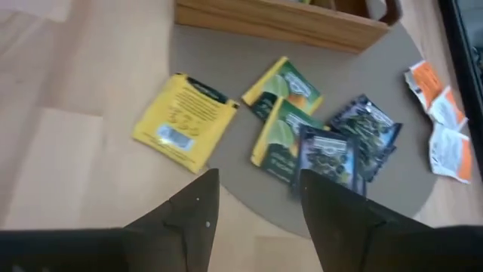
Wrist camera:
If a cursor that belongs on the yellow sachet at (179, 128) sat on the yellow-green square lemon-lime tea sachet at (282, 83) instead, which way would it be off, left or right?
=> right
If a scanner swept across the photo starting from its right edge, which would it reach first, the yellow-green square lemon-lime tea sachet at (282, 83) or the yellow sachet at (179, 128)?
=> the yellow-green square lemon-lime tea sachet
